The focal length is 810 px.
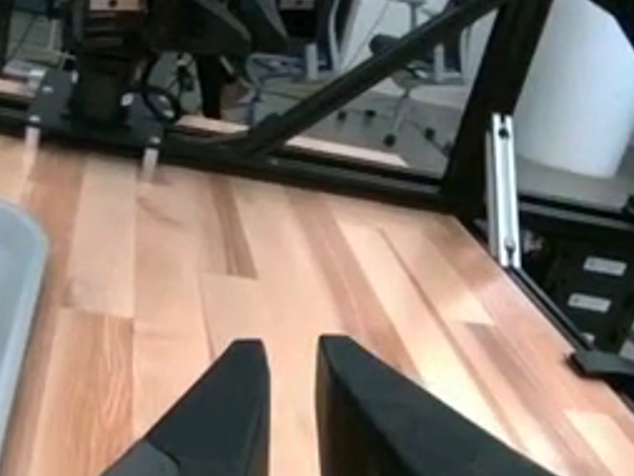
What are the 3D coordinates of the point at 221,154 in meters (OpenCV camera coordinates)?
(-0.091, -0.079, 0.760)

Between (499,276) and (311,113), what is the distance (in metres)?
0.223

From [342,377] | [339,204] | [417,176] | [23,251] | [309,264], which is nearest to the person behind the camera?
[342,377]

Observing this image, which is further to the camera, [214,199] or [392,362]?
[214,199]

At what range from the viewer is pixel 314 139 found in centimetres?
97.5

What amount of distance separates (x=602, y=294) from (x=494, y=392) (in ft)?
1.411

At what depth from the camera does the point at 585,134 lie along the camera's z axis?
496.4 centimetres

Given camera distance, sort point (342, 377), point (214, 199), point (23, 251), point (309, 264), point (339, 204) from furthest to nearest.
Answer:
point (339, 204)
point (214, 199)
point (309, 264)
point (23, 251)
point (342, 377)

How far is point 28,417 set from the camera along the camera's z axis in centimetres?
36.7

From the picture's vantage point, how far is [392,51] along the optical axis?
758mm

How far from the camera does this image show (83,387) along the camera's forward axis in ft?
1.311

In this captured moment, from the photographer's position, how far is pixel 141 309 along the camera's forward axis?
488 millimetres

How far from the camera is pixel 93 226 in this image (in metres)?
0.577

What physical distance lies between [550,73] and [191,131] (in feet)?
14.283

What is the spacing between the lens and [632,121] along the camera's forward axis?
4951 mm

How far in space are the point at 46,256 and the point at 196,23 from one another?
0.589ft

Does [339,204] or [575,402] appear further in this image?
[339,204]

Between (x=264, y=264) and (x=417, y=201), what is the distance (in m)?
0.271

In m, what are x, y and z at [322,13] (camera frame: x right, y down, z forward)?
(0.002, -0.163, 0.594)

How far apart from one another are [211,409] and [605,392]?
524 mm

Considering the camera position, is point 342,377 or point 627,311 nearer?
point 342,377

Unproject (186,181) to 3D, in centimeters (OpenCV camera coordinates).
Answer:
(-11.8, -5.1, 72.1)

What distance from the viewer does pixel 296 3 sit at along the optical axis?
1.932 feet
